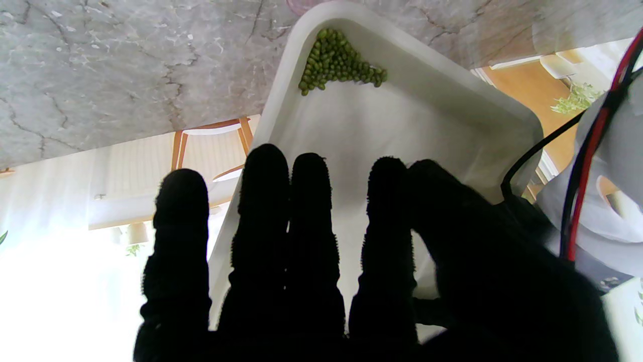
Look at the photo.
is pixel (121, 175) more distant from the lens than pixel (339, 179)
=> Yes
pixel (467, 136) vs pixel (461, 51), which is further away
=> Pixel (461, 51) is more distant.
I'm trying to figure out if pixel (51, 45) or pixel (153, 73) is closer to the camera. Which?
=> Pixel (51, 45), by the look of it.
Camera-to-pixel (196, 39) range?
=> Around 349 millimetres.
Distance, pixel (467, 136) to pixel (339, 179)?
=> They're about 121 millimetres apart.
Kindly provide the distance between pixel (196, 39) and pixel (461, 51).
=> Close to 501 millimetres.
